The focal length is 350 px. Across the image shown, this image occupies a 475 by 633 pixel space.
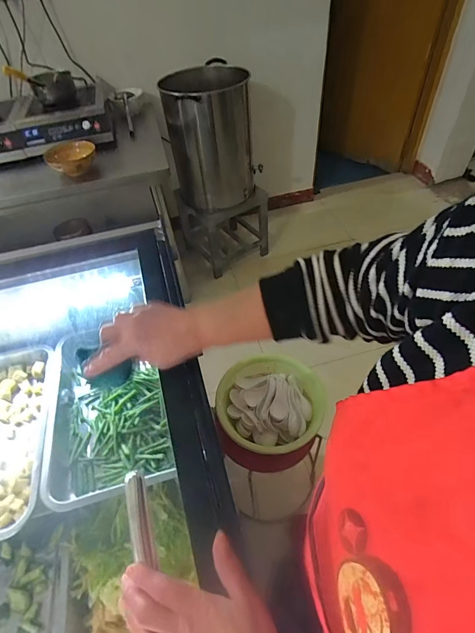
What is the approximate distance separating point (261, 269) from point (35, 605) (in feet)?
5.801

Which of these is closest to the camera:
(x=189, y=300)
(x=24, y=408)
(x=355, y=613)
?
(x=355, y=613)

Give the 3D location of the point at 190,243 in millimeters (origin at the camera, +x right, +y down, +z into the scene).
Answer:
(-282, -436, 2058)

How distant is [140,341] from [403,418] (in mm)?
300

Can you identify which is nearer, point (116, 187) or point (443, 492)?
point (443, 492)

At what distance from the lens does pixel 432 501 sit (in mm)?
192

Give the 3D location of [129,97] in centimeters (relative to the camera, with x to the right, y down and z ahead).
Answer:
(-46.4, -94.3, 148.6)

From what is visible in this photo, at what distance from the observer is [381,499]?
21.8 cm

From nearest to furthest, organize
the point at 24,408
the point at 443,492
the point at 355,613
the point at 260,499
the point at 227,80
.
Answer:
the point at 443,492
the point at 355,613
the point at 24,408
the point at 260,499
the point at 227,80

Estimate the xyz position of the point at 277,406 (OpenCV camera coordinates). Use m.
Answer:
(0.107, 0.238, 0.914)

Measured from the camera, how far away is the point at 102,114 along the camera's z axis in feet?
4.240

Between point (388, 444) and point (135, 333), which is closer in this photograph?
point (388, 444)

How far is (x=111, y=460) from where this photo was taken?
0.576 m

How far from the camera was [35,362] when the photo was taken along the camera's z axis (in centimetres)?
69.7

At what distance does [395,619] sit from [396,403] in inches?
4.65

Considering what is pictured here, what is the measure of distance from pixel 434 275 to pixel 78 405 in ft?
2.081

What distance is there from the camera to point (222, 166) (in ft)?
5.297

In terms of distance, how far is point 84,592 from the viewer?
0.494m

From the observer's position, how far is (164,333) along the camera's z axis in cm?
41.2

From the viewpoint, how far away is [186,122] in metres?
1.408

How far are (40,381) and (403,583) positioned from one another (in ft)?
2.283

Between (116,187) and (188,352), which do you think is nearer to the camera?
(188,352)

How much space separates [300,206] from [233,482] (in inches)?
73.91
